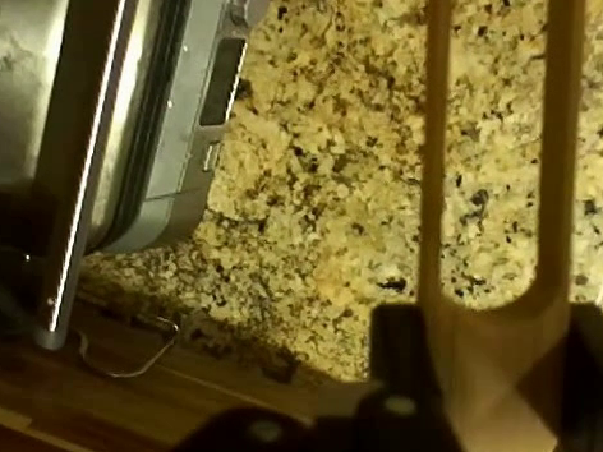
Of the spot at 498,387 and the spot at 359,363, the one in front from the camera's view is the spot at 498,387.
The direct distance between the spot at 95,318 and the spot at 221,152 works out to 7.0 inches.
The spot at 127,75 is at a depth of 24.1 inches.
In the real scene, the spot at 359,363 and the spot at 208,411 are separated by 5.6 inches, point to point.
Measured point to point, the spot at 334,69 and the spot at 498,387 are 22.7 inches apart.
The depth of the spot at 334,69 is 28.1 inches.
